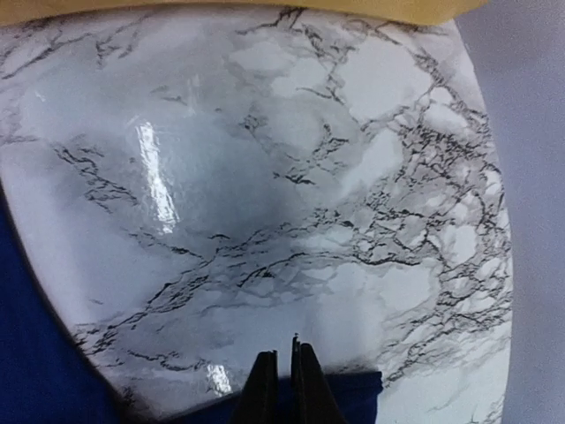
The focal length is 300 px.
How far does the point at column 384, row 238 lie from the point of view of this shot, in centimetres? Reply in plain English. From the lens, the point at column 384, row 238 is about 13.2 centimetres away.
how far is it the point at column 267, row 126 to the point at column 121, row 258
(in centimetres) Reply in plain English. In the real scene, the point at column 267, row 126 and the point at column 121, row 258 are separated by 7.8 centimetres, point to point.
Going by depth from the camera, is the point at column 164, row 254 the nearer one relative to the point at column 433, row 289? yes
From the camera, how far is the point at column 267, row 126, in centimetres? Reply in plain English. The point at column 267, row 126 has a depth from the camera of 11.9 centimetres.
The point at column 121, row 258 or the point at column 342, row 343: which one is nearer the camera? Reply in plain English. Checking the point at column 121, row 258 against the point at column 342, row 343, the one with less depth is the point at column 121, row 258.
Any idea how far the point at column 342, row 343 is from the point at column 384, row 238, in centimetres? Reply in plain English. As the crow flies, the point at column 342, row 343 to the point at column 384, row 238 is 5.2 centimetres.
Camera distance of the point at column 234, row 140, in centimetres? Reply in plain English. In this image, the depth of the point at column 234, row 140 is roughly 11.6 centimetres.
